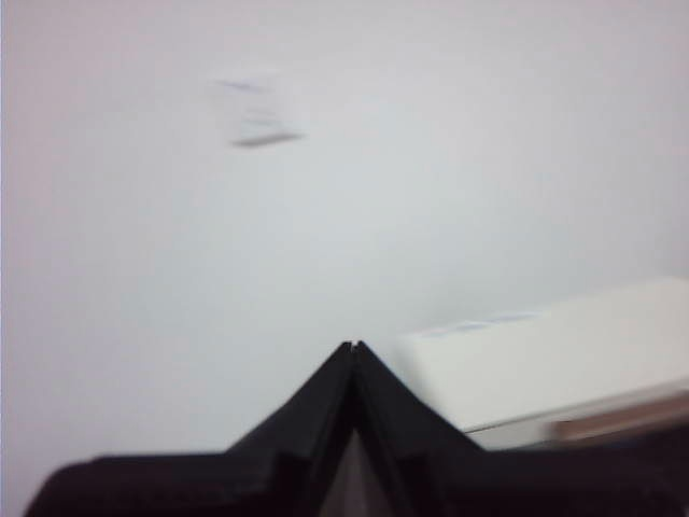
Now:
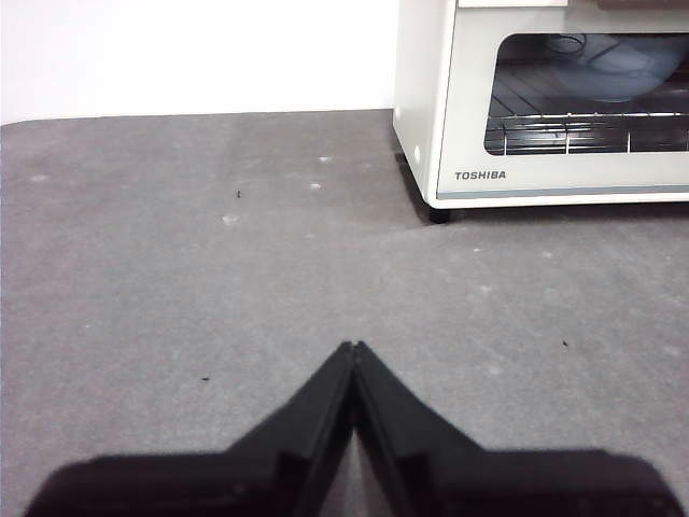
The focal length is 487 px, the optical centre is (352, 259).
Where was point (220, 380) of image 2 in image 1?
out of view
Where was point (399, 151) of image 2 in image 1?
hidden
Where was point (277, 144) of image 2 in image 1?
hidden
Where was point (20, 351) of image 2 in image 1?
out of view
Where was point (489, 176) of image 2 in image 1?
out of view
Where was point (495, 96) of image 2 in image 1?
hidden
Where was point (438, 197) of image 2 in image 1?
out of view
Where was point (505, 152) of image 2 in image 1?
out of view
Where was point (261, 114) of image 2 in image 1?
hidden
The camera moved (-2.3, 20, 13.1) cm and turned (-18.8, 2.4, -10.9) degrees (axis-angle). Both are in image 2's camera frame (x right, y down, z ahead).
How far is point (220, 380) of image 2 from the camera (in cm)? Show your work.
Same point in image 1: out of view, so can't triangulate
Depth ≈ 27.7 cm
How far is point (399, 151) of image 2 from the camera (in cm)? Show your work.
Same point in image 1: hidden, so can't triangulate
Depth ≈ 57.0 cm
